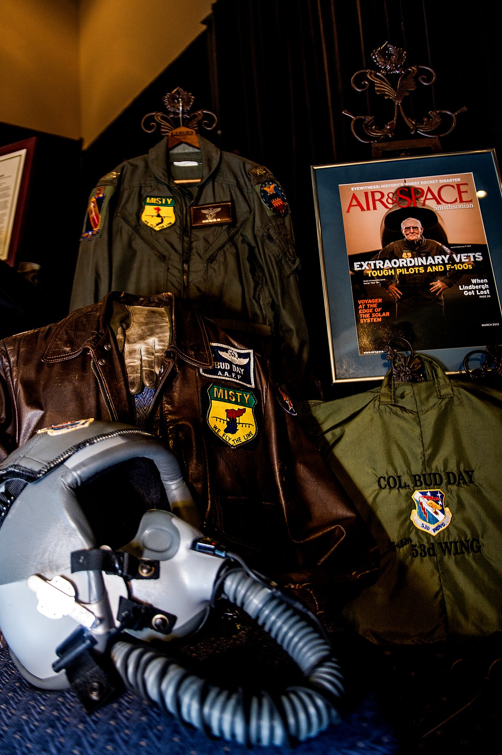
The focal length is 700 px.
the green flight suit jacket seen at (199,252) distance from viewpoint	158.5 cm.
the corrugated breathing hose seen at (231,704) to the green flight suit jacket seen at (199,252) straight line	108.9 cm.
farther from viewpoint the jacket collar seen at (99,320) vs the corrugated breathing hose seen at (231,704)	The jacket collar.
